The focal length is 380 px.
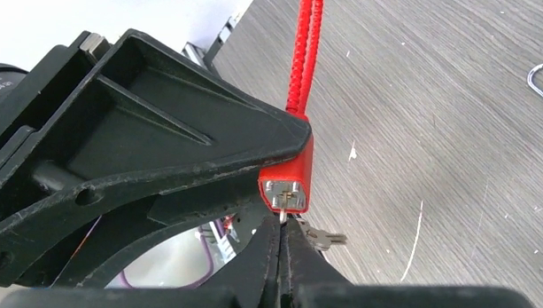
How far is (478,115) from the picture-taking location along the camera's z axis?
0.34 m

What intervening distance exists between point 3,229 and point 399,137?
0.35 metres

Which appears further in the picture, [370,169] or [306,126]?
[370,169]

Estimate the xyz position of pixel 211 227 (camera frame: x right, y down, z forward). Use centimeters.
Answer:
(-8.8, 10.9, 56.5)

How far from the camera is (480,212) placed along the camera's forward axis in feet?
1.05

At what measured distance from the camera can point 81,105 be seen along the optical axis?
137 mm

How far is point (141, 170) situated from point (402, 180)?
29.9 centimetres

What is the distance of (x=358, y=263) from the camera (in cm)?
39.3

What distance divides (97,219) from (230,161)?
74mm

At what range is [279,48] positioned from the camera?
54.2 centimetres

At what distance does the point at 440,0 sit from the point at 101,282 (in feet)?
1.28

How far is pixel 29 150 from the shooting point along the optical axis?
0.13m

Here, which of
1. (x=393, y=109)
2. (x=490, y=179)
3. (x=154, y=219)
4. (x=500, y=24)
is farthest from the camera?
(x=393, y=109)

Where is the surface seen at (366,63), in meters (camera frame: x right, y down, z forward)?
(0.107, -0.101, 0.435)

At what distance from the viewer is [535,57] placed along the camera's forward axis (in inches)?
12.46

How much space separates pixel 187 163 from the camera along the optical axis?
13.8cm

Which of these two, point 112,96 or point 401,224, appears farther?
point 401,224

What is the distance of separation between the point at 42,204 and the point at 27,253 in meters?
0.02

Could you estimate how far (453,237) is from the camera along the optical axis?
333mm

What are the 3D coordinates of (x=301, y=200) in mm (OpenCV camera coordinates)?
(12, 18, 147)

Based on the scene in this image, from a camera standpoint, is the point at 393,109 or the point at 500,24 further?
the point at 393,109

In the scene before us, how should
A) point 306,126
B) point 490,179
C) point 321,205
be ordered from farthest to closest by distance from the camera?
point 321,205 > point 490,179 > point 306,126

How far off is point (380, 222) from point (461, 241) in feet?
0.27
